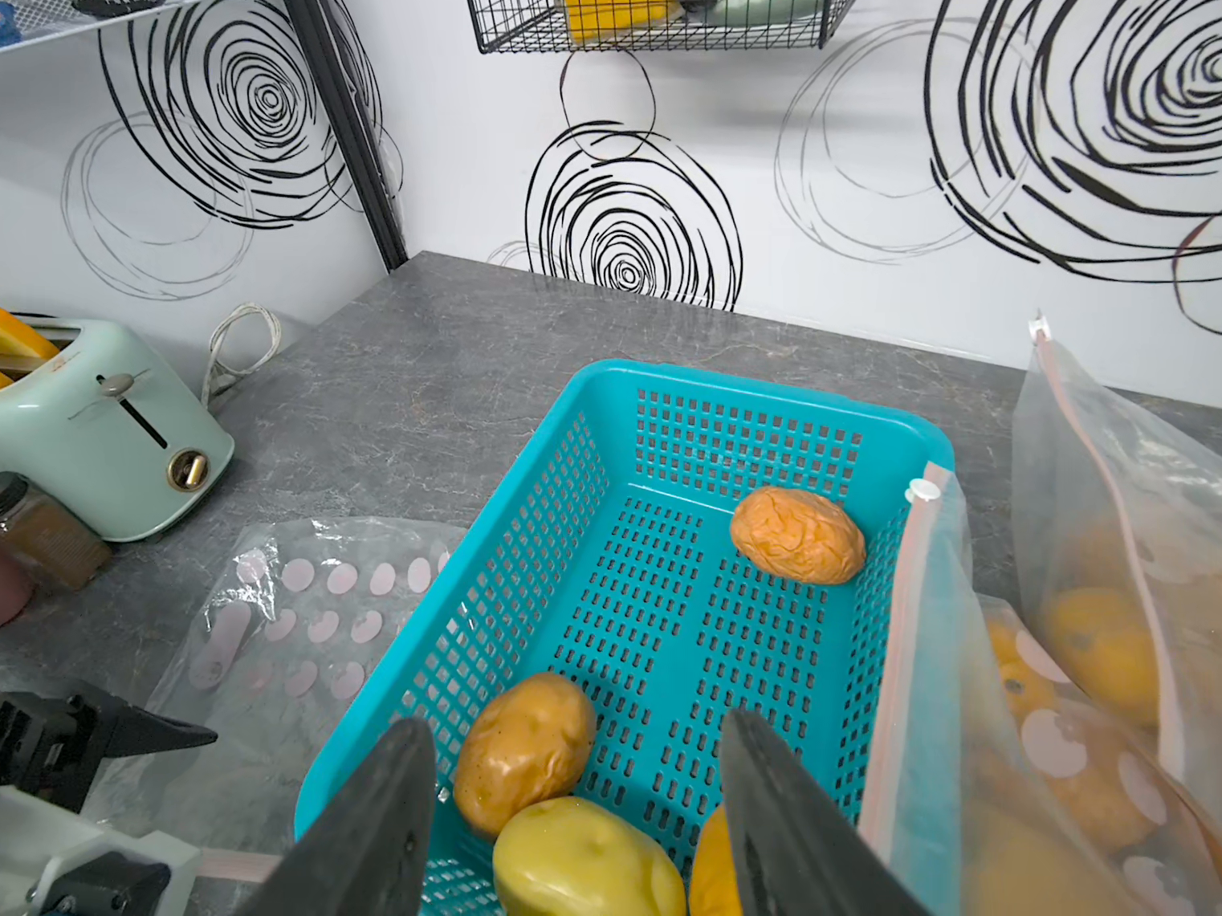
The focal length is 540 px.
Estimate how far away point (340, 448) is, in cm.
57.6
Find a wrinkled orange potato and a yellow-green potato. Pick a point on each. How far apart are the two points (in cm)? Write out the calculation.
Wrinkled orange potato: pixel (524, 753), depth ≈ 29.4 cm
Yellow-green potato: pixel (578, 864), depth ≈ 24.7 cm
Difference in the image plane ≈ 3.6 cm
Depth difference = 29.4 - 24.7 = 4.7 cm
Straight-line distance = sqrt(difference in the image plane^2 + depth difference^2) = sqrt(3.6^2 + 4.7^2) = 5.9 cm
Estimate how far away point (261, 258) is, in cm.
74.4
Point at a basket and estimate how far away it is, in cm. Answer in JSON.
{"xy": [600, 583], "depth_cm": 41.8}
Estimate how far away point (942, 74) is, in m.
0.435
